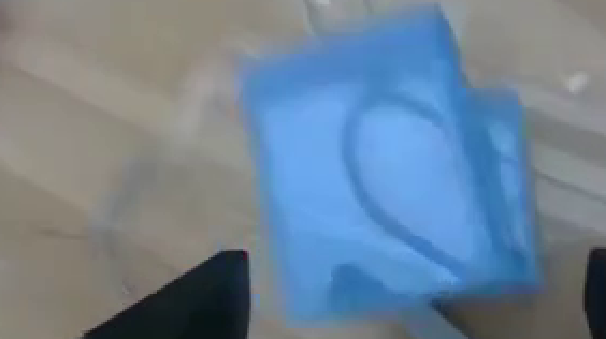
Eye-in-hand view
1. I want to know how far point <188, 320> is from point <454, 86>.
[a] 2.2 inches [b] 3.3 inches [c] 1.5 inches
[b] 3.3 inches
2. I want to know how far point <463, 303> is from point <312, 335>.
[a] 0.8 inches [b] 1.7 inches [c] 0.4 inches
[b] 1.7 inches
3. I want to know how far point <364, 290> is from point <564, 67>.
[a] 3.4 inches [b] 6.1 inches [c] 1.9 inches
[a] 3.4 inches
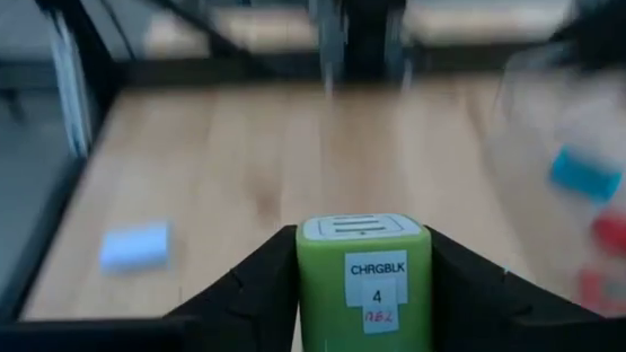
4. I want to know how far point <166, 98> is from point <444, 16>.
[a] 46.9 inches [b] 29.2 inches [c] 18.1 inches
[c] 18.1 inches
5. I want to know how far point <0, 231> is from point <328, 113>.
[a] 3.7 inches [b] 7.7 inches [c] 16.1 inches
[c] 16.1 inches
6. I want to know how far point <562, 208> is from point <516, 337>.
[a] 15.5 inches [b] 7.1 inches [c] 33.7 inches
[a] 15.5 inches
